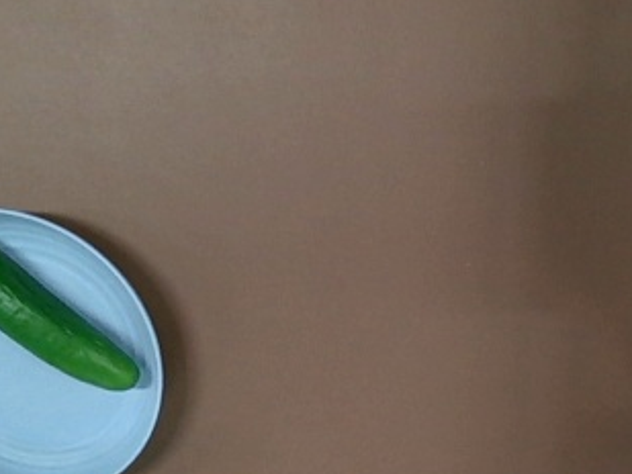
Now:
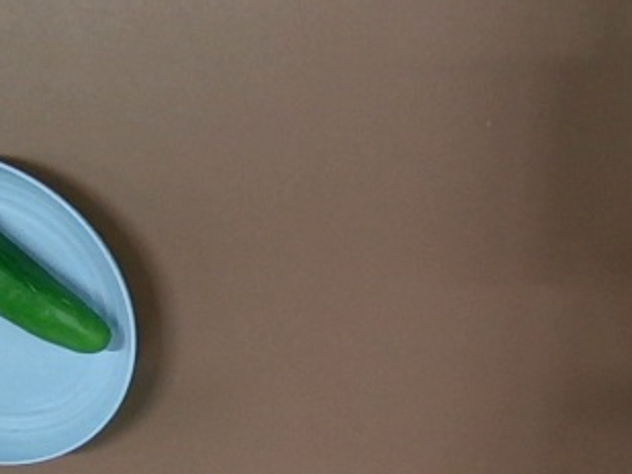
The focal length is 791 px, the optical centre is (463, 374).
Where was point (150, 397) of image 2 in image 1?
[177, 431]
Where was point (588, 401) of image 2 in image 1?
[590, 420]
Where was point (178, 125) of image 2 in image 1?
[199, 178]
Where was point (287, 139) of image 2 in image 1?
[298, 186]
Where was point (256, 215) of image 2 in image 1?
[271, 257]
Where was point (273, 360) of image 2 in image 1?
[290, 392]
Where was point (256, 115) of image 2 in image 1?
[269, 165]
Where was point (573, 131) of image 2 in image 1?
[561, 166]
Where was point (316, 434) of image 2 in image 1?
[332, 461]
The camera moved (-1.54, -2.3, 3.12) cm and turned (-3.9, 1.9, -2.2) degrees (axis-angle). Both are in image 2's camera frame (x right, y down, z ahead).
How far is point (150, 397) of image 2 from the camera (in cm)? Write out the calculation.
Match in image 1: (177, 431)
Lens distortion: small
Without the rotation = (177, 431) rotated by (3.9, -1.9, 2.2) degrees = (147, 366)
Parallax in y = 366 - 397 = -31 px
Pixels from centre = 366 - 374 = -8 px
Depth = (focal length * move down - pixels from centre * move ahead) / parallax = (791 * (-2.3) - (-8) * 3.12) / (-31) = (-1819.3 - (-24.96)) / (-31) = -1794.34 / (-31) = 57.9 cm
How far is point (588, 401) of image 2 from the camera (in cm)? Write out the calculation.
Match in image 1: (590, 420)
Lens distortion: small
Without the rotation = (590, 420) rotated by (3.9, -1.9, 2.2) degrees = (562, 370)
Parallax in y = 370 - 401 = -31 px
Pixels from centre = 370 - 374 = -4 px
Depth = (focal length * move down - pixels from centre * move ahead) / parallax = (791 * (-2.3) - (-4) * 3.12) / (-31) = (-1819.3 - (-12.48)) / (-31) = -1806.82 / (-31) = 58.3 cm
